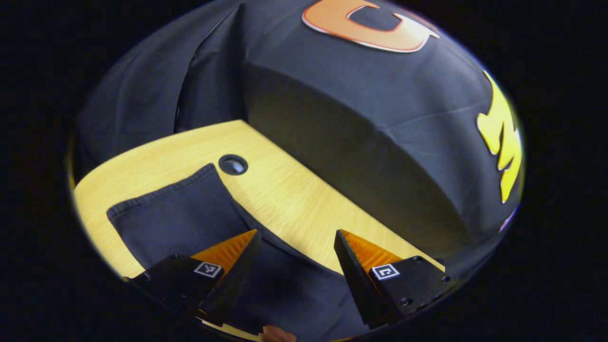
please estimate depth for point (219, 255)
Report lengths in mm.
83 millimeters.
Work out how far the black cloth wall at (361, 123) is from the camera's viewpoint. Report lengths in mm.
243 millimeters.
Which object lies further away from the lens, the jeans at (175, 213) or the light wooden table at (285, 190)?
The light wooden table.
